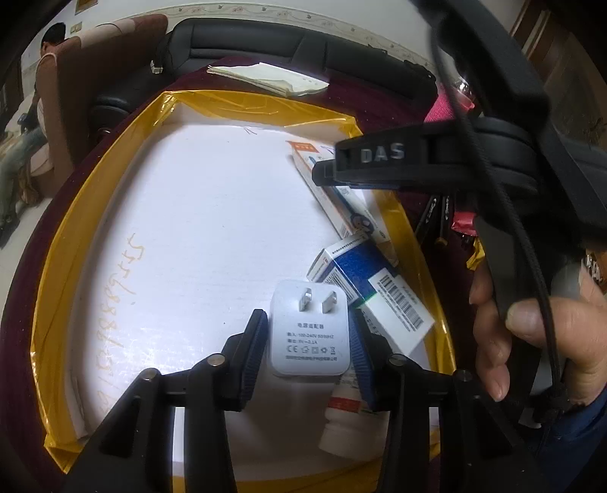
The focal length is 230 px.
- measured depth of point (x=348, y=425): 88 mm
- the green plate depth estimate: not in frame
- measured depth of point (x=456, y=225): 243 mm
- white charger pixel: (x=308, y=334)
